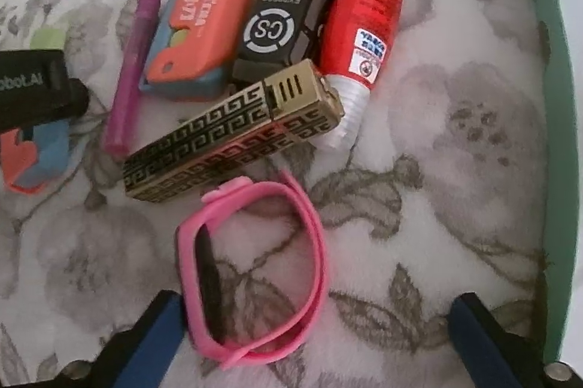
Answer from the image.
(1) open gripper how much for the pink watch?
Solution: roughly 51 millimetres
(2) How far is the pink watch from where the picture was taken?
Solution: roughly 124 millimetres
